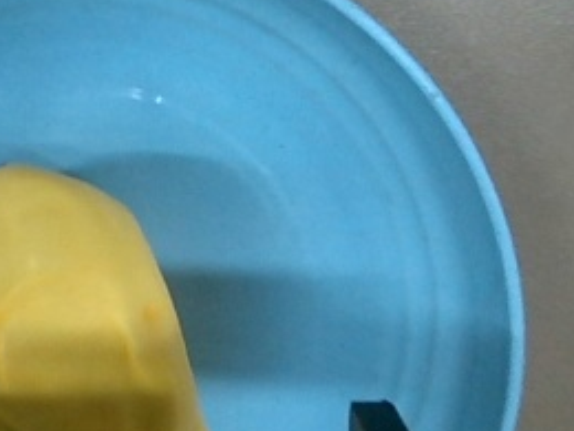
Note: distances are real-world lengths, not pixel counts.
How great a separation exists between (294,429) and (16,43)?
0.377ft

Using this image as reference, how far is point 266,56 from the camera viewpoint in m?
0.190

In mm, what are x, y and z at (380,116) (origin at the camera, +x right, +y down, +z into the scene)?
(20, -22, 193)

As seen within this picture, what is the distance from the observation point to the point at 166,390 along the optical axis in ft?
0.545

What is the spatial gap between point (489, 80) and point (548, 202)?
0.033m

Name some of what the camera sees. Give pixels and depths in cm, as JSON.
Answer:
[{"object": "potato", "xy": [69, 379], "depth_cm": 15.7}]

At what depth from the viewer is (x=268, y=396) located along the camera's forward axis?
0.711 feet

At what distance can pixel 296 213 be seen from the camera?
0.205m

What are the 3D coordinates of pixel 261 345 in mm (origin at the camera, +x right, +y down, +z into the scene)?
(-7, 31, 214)

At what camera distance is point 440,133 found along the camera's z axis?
7.48 inches

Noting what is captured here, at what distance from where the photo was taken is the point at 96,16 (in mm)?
184

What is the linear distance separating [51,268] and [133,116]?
1.99 inches

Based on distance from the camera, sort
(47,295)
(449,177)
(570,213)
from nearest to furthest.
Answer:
1. (47,295)
2. (449,177)
3. (570,213)

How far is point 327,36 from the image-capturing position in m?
0.186

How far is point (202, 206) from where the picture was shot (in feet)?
0.668

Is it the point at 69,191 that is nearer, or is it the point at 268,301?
the point at 69,191

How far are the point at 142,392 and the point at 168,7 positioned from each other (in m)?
0.082
